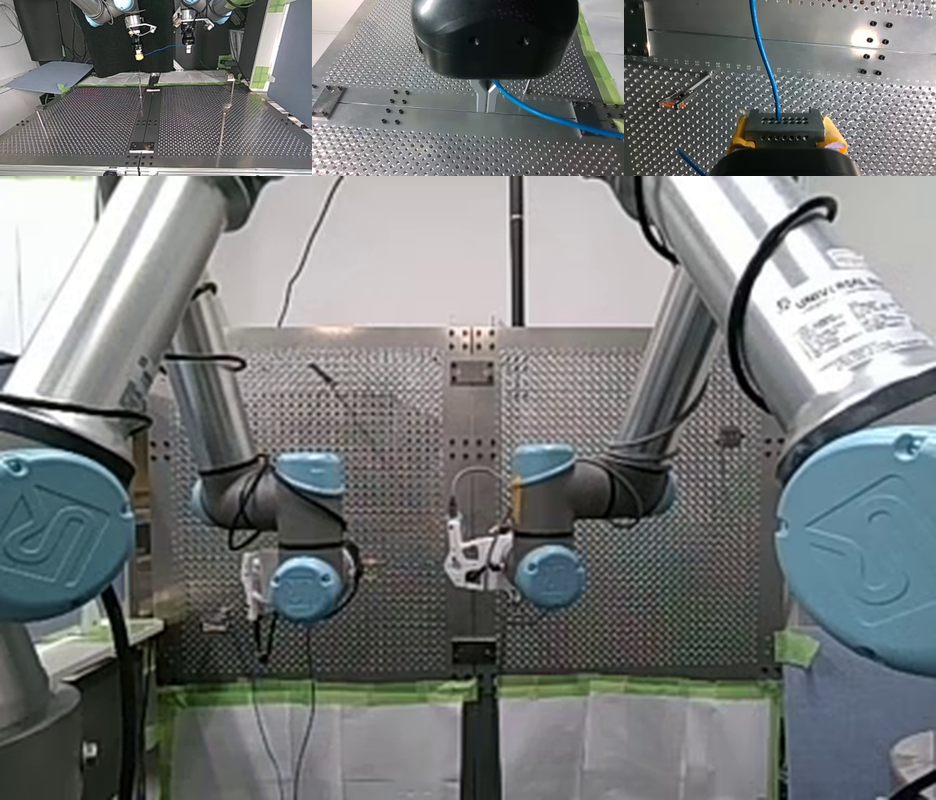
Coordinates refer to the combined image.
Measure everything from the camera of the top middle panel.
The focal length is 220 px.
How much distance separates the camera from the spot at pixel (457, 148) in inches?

It's about 18.7 inches away.

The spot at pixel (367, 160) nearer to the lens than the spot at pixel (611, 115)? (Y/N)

Y

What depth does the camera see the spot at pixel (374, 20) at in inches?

The spot at pixel (374, 20) sits about 31.0 inches away.

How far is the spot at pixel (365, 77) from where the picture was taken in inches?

23.9 inches.

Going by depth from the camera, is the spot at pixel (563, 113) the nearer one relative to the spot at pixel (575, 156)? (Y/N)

N

